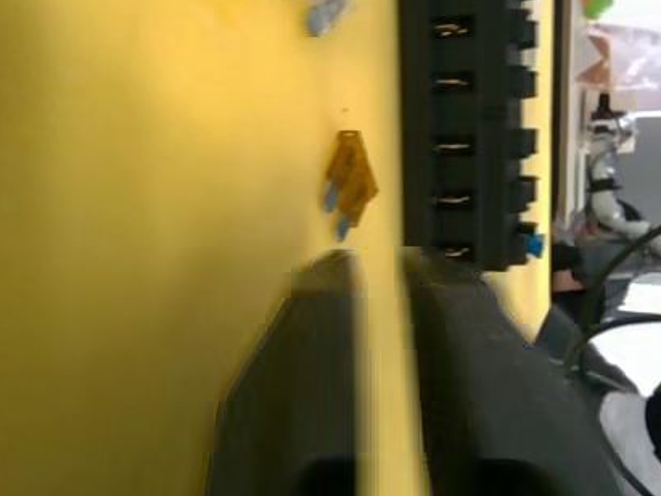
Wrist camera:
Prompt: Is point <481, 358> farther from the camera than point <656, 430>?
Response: No.

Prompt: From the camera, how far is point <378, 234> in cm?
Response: About 16.5 cm.

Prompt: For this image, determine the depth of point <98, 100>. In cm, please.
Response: About 7.7 cm.

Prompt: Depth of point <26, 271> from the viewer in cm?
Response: About 7.0 cm.

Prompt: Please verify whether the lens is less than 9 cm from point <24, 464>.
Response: Yes.

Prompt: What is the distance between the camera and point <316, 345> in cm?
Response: About 7.2 cm.

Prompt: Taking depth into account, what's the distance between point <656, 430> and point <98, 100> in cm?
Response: About 40.0 cm.

